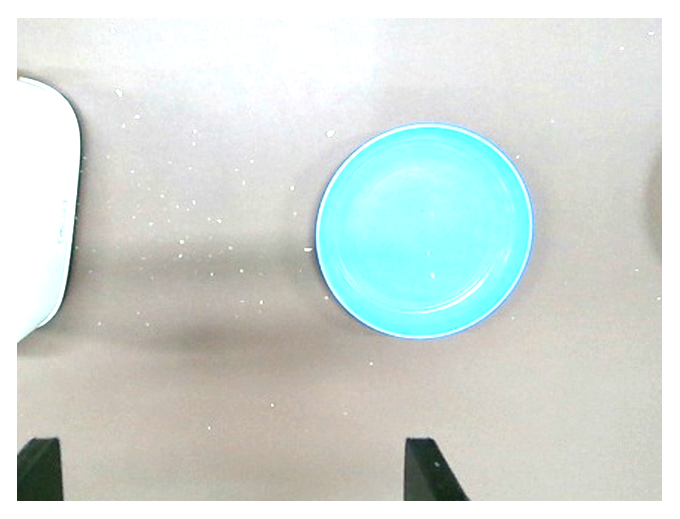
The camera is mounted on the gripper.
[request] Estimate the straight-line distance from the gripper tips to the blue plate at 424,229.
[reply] 41.6 centimetres
